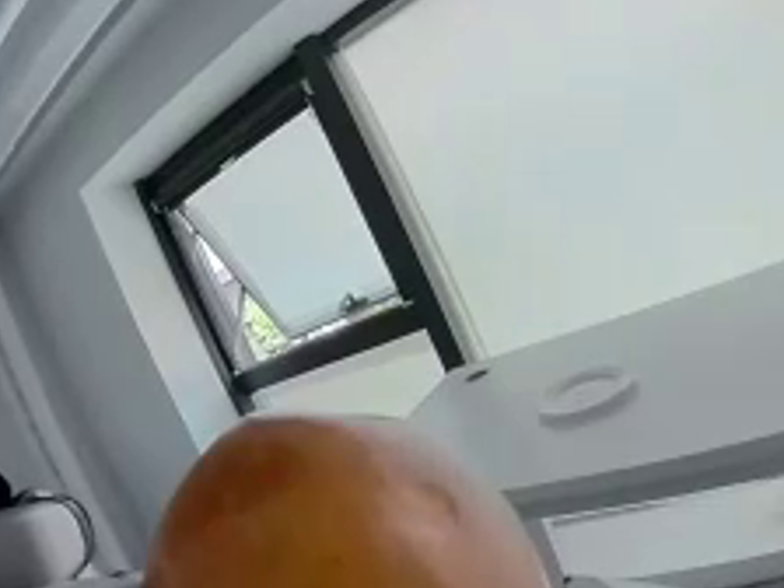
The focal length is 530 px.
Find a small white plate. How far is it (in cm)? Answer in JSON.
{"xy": [589, 393], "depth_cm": 72.4}
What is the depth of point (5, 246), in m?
2.205
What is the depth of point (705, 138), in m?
1.137
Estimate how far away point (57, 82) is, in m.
1.454
